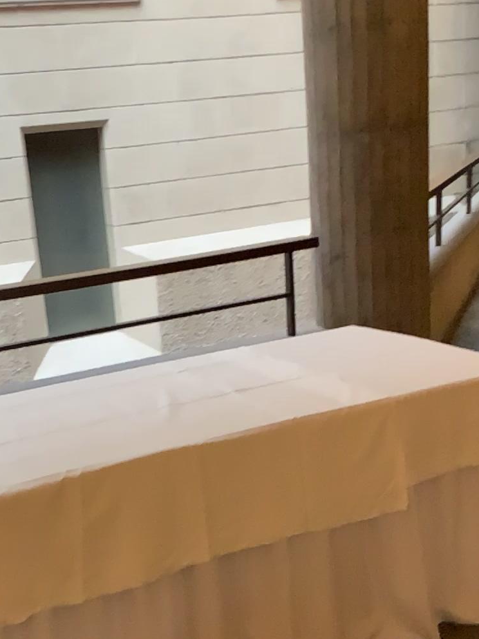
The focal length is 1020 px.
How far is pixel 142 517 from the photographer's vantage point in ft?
8.07

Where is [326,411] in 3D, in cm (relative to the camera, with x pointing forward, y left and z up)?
(273, -23, -24)

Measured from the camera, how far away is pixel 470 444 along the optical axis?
298cm

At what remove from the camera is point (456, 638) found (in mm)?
2979

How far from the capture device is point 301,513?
2.69 metres

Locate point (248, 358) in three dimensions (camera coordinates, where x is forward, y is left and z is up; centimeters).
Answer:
(342, -3, -13)

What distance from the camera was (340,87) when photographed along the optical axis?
15.2 feet

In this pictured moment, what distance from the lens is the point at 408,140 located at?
15.2ft

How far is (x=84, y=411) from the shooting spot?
286 centimetres

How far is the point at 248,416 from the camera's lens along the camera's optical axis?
270 centimetres

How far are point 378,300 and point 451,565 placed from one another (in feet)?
6.12

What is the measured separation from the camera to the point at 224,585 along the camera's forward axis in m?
2.63

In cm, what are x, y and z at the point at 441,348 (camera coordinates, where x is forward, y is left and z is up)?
(336, -65, -10)
